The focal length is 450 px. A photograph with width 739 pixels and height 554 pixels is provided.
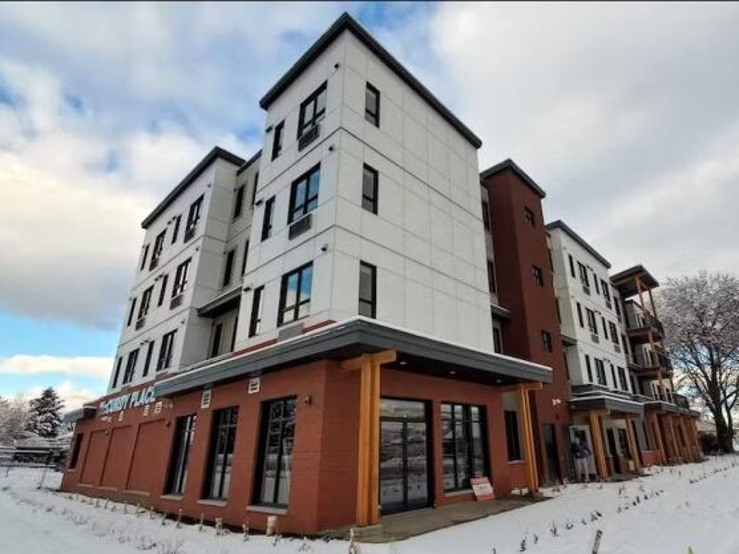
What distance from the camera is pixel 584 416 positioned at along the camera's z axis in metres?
23.1

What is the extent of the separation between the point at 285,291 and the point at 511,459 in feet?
37.2

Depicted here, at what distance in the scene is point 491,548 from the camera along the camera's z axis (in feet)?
27.8

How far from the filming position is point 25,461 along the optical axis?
4933 cm

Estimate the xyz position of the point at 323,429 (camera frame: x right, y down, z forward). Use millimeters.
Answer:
(-1001, 3482, 10549)

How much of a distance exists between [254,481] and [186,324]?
9.69 meters

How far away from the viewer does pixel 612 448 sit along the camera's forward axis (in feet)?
78.0

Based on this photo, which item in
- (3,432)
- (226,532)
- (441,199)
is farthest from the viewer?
(3,432)

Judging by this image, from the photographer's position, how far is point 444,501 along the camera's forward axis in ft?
41.5

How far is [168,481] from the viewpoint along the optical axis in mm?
16725

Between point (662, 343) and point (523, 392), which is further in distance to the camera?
point (662, 343)

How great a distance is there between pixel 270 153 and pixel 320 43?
441 centimetres

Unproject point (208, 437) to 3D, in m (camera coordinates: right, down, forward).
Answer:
(-4.95, 5.01, 14.84)

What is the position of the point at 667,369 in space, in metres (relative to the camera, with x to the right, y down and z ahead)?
(26.50, 8.27, 37.60)

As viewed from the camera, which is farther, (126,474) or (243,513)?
(126,474)

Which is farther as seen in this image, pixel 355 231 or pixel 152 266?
pixel 152 266

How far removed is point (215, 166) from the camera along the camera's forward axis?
2258 cm

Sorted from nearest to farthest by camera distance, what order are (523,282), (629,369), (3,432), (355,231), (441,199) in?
(355,231), (441,199), (523,282), (629,369), (3,432)

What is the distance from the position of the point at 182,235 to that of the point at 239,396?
12.5m

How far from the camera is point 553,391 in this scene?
22.0 meters

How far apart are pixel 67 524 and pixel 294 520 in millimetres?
8164

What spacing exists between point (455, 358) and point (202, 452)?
28.2ft

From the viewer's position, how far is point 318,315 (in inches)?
492
